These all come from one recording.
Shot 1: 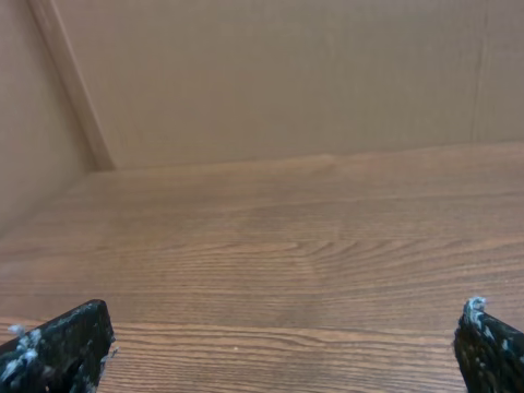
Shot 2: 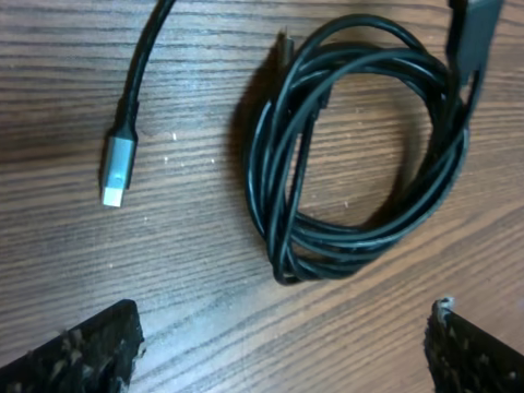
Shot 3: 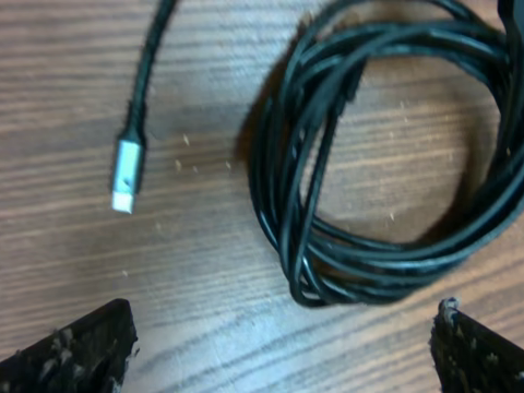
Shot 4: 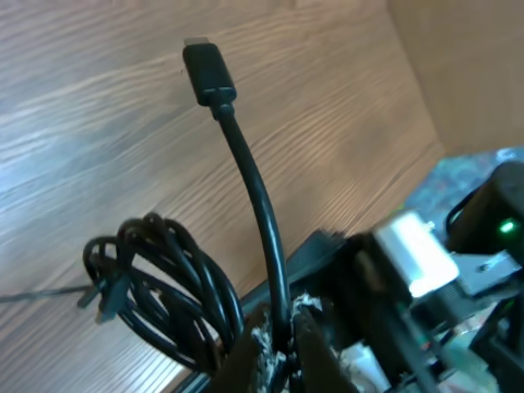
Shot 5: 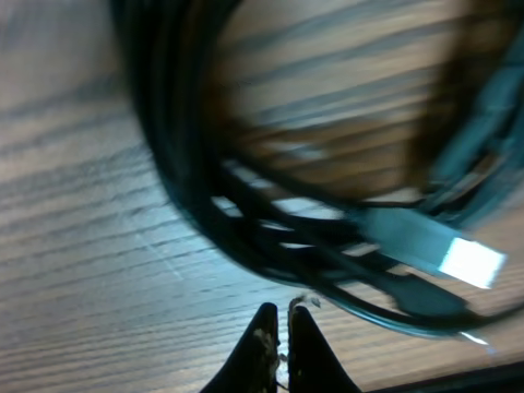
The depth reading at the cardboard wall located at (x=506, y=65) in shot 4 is 63.6 cm.
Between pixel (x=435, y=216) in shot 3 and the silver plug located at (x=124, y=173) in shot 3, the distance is 14.0 cm.
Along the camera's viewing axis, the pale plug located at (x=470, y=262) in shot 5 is 10.4 cm out.
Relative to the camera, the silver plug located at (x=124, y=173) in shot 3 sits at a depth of 14.3 cm.
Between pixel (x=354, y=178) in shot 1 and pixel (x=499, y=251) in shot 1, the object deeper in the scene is pixel (x=354, y=178) in shot 1.
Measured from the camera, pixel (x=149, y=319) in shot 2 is 17.1 cm away.
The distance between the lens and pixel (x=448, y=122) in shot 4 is 77.7 cm.
